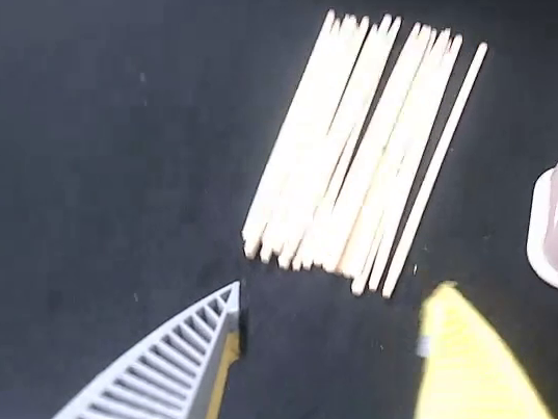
Would you say the point at column 246, row 3 or the point at column 240, row 243 is farther from the camera? Format: JSON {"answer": "point at column 246, row 3"}
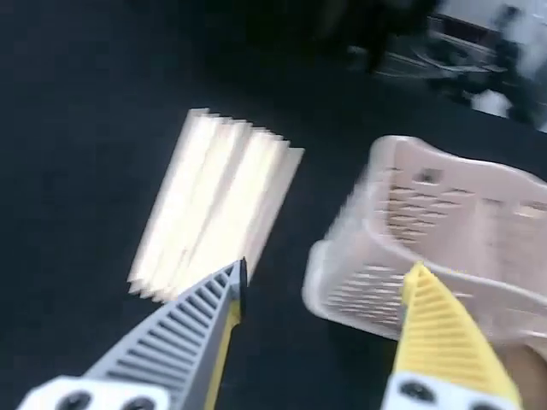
Would you say the point at column 97, row 96 or the point at column 453, row 94 is farther from the camera? Format: JSON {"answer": "point at column 453, row 94"}
